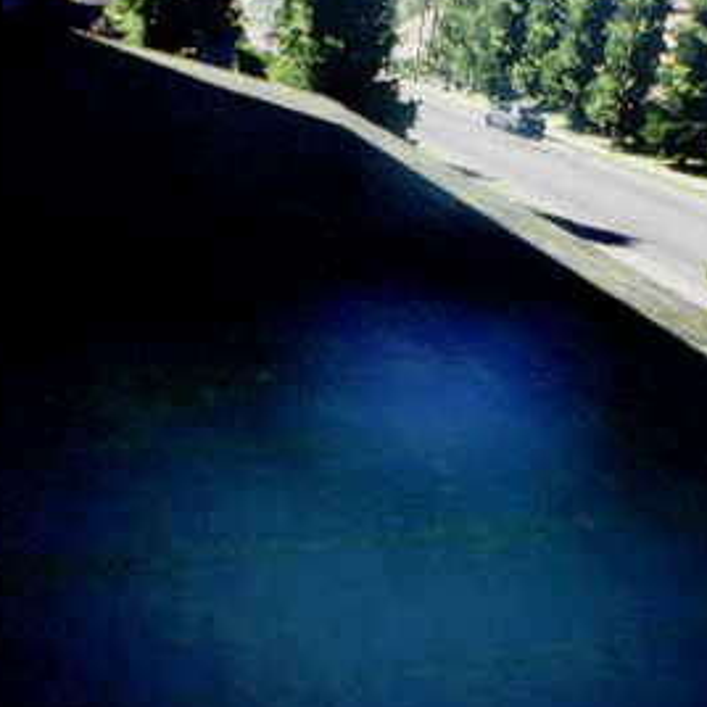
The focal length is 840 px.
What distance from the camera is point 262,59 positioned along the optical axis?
5051 cm

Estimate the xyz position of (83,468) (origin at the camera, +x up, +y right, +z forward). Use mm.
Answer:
(-271, -659, 2269)

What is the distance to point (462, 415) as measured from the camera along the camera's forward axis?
269cm

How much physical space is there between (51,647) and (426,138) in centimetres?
3841

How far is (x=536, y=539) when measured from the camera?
227 cm

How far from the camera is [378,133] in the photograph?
13.6 m

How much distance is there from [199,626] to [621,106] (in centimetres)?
4337

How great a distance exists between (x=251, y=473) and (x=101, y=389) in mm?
536

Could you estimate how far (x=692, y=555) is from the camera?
7.55 feet

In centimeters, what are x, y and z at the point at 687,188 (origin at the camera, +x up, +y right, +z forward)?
(700, 1413, 3365)

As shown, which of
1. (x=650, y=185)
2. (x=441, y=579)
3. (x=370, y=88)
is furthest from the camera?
(x=650, y=185)

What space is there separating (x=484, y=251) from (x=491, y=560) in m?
3.71

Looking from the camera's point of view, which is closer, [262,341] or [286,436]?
[286,436]

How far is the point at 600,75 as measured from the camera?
145ft

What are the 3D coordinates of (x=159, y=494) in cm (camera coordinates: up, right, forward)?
(-33, -46, 223)

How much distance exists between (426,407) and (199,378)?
2.29 ft

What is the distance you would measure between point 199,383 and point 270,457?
38 centimetres

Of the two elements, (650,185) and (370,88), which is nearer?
(370,88)

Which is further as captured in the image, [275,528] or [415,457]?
[415,457]

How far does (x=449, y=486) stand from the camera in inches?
94.5

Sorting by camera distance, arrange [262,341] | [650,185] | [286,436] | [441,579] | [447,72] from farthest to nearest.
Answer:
[447,72], [650,185], [262,341], [286,436], [441,579]

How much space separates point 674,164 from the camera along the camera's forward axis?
40.4m

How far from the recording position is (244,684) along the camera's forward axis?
1822 millimetres
